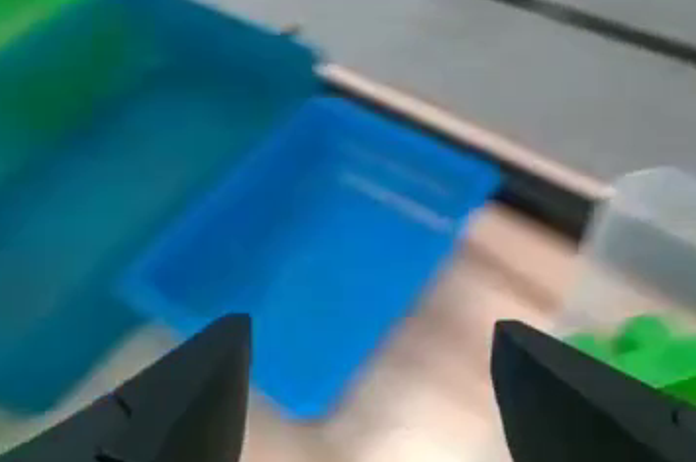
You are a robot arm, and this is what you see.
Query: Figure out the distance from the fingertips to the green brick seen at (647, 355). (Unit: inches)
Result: The separation between the fingertips and the green brick seen at (647, 355) measures 8.2 in.
